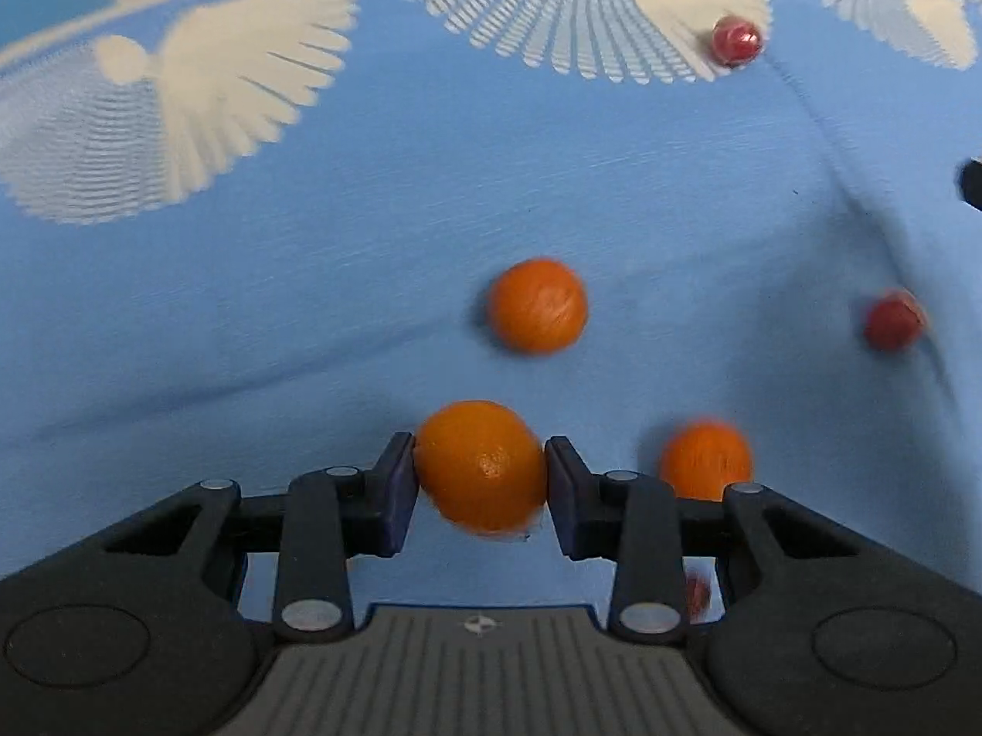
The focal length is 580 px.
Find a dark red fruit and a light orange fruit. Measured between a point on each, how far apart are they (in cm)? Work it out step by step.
Dark red fruit: pixel (894, 320), depth ≈ 22.5 cm
Light orange fruit: pixel (482, 470), depth ≈ 12.8 cm
Gap across the image ≈ 20.0 cm
Depth gap = 22.5 − 12.8 = 9.7 cm
Total distance = √(gap across the image² + depth gap²) = √(20.0² + 9.7²) = 22.2 cm
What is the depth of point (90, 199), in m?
0.26
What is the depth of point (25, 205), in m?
0.26
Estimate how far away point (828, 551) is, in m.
0.07
